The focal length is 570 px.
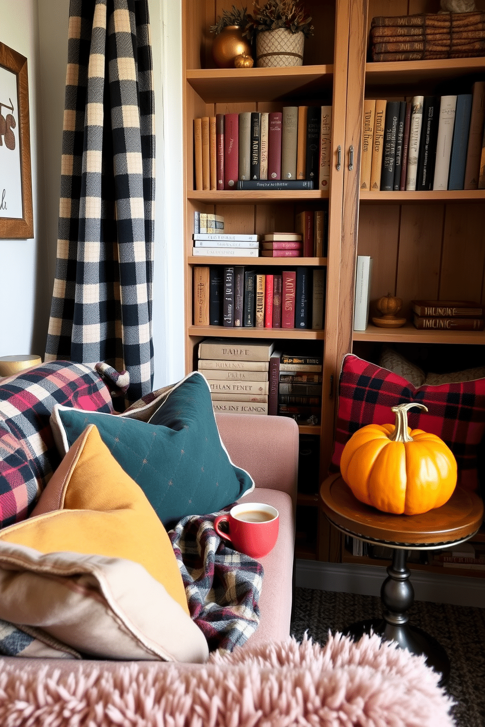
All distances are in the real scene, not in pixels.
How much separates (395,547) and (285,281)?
3.24ft

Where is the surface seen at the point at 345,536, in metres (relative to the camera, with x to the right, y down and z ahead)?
(0.37, 0.62, 2.05)

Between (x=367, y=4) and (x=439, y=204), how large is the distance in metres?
0.68

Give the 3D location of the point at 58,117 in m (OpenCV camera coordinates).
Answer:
(-0.57, -0.76, 1.78)

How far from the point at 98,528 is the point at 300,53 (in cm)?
171

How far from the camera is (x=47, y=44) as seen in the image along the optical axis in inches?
68.9

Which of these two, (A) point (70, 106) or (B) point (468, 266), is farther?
(B) point (468, 266)

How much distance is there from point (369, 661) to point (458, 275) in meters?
1.76

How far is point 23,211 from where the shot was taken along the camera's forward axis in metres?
1.62

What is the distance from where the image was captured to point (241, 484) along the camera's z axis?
148cm

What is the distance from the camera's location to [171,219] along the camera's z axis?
1.90m

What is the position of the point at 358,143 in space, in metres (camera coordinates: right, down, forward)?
(0.36, -0.69, 1.80)

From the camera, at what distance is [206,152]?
1972 millimetres

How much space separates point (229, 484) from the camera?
4.54 feet

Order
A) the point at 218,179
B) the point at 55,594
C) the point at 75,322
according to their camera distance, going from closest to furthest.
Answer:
the point at 55,594 < the point at 75,322 < the point at 218,179

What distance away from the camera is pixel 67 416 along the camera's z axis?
108 centimetres

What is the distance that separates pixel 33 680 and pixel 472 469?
1.49 meters

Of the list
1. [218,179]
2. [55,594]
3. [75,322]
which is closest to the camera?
[55,594]

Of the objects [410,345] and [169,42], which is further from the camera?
[410,345]

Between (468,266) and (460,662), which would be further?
(468,266)

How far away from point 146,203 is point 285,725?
5.02ft

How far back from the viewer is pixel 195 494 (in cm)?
124

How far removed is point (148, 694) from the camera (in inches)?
19.6
